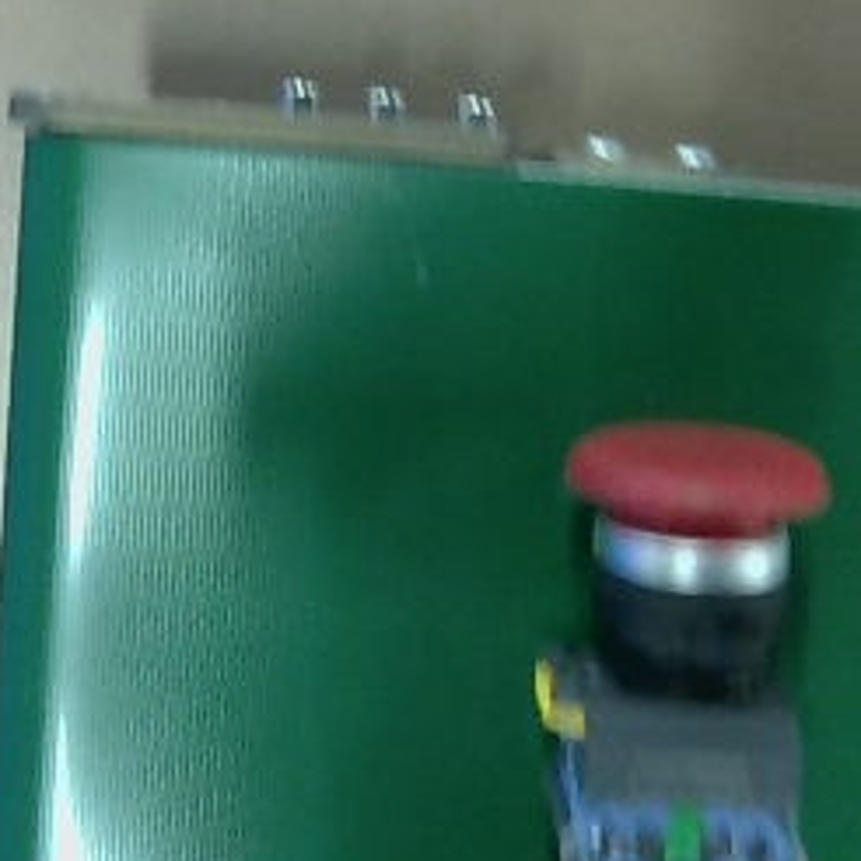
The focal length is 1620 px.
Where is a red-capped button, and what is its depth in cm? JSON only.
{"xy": [659, 474], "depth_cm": 25.6}
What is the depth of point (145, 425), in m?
0.26
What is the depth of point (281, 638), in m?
0.27
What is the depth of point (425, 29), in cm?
32.4
